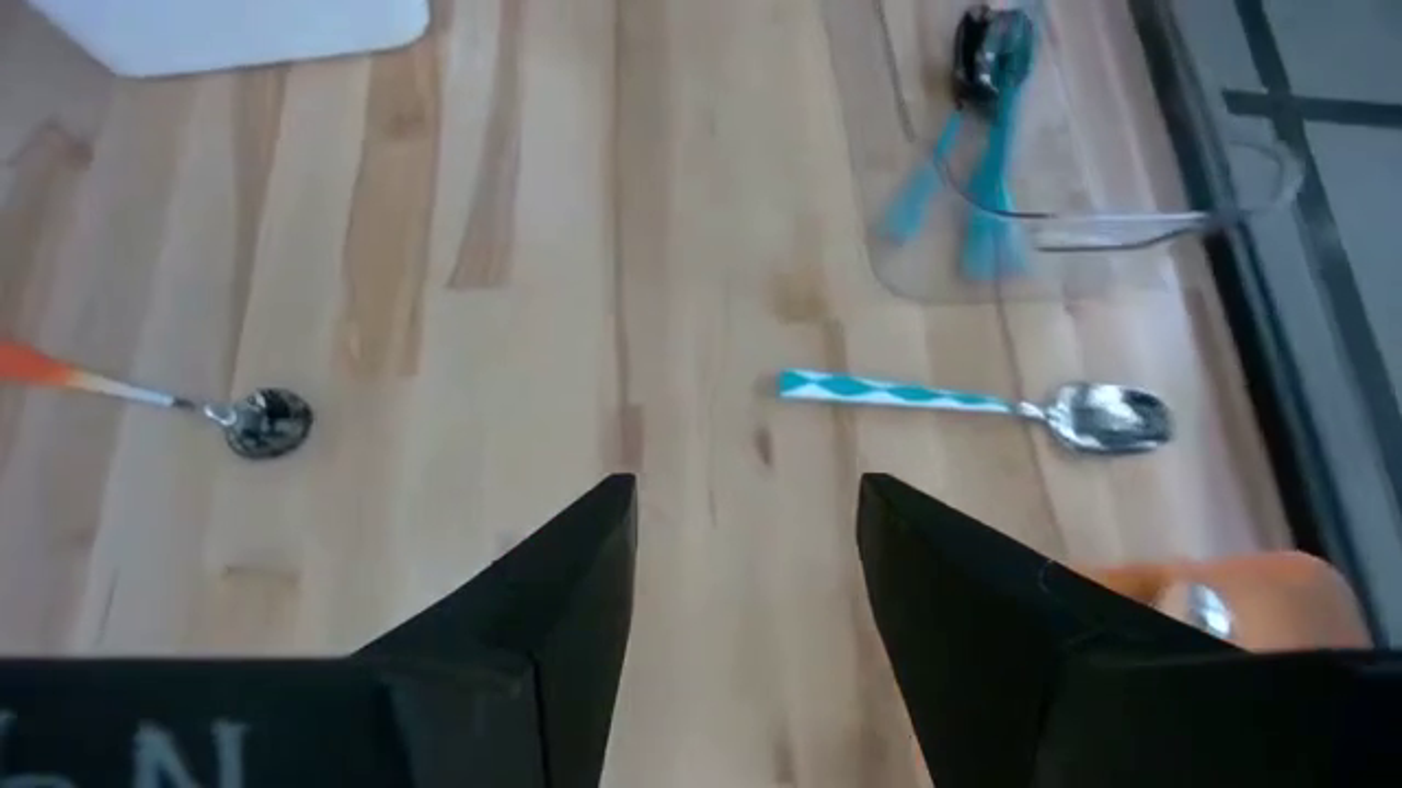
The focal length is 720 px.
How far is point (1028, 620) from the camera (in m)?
0.067
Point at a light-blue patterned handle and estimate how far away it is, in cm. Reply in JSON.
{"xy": [805, 384], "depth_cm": 35.9}
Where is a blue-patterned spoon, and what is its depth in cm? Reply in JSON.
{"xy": [1107, 419], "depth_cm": 35.8}
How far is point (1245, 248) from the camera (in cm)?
40.8
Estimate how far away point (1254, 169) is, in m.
0.427
